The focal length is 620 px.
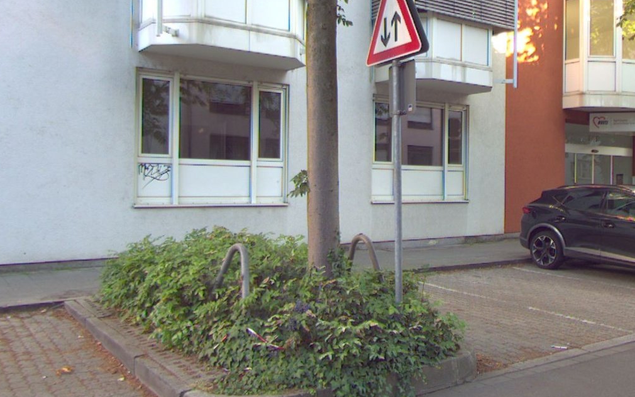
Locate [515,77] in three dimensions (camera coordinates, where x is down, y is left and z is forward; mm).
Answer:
(-2955, -5025, 15228)

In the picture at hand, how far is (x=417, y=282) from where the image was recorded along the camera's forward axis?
353 inches

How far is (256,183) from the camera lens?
11.3 m

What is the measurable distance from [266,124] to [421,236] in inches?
166

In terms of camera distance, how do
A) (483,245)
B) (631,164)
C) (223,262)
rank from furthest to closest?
(631,164) > (483,245) > (223,262)

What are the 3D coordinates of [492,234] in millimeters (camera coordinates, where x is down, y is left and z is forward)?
(850, -4211, 14633)

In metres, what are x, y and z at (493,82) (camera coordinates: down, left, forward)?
(-2.66, -4.21, 14.39)

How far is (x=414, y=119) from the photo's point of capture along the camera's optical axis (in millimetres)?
16672

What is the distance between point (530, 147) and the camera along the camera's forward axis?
15585 millimetres

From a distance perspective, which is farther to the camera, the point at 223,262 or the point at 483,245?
the point at 483,245

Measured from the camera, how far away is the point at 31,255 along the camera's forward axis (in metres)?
9.31

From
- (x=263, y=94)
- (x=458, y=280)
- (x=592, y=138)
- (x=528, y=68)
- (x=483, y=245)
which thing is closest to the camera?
(x=458, y=280)

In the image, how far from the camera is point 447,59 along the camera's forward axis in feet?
39.3

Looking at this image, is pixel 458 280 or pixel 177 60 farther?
pixel 177 60

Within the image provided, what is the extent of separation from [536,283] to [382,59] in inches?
209

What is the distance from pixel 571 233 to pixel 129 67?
25.7 feet

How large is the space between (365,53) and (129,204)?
19.5 ft

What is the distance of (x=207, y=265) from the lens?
570 cm

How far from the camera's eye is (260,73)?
11.1 m

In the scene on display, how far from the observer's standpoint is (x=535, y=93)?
15.6 meters

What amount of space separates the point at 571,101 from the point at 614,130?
4.61m

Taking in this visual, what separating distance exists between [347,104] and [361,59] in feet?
22.4

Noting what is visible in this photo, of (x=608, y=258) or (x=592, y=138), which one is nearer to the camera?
(x=608, y=258)
